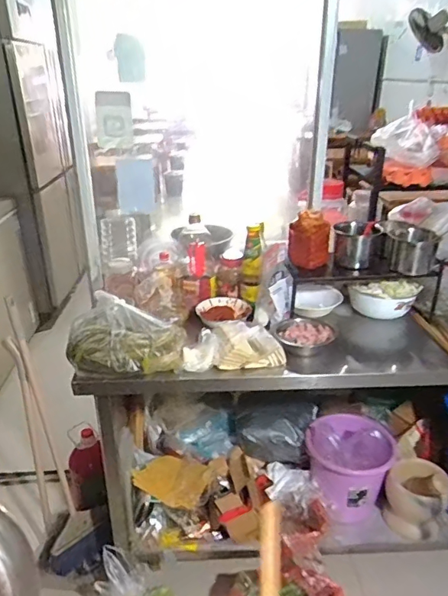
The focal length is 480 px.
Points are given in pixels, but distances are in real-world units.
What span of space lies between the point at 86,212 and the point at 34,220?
56.75 inches

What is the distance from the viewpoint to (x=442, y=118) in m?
1.479

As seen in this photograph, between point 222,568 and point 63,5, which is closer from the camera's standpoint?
point 63,5

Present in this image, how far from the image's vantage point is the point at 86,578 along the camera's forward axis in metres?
1.455

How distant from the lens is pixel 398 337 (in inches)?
55.36

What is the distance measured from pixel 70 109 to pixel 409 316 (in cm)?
109.6

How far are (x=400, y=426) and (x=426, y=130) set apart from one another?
0.992m

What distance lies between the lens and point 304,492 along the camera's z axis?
145.6 centimetres

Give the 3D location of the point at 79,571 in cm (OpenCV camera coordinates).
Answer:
(-45.4, 85.8, 147.2)

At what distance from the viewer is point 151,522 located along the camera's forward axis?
143.6 centimetres

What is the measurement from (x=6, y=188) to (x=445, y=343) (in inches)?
90.85

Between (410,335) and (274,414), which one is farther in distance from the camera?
(274,414)

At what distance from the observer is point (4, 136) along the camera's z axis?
2.521 m

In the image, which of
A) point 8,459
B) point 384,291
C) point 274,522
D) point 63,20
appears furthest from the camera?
point 8,459

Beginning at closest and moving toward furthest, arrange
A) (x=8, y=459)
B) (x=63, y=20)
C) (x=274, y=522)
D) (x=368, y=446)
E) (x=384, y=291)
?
(x=274, y=522), (x=63, y=20), (x=384, y=291), (x=368, y=446), (x=8, y=459)

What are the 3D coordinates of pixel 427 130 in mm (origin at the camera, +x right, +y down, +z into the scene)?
(630, -516, 1541)

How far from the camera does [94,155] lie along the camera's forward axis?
1.384 metres

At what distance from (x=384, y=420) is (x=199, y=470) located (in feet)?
2.346

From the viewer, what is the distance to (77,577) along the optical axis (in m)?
1.445

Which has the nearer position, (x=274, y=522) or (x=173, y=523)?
(x=274, y=522)

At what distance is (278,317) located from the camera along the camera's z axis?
4.187 ft

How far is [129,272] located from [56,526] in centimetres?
86.2

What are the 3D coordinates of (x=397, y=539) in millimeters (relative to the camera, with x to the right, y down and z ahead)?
(556, 777, 1533)
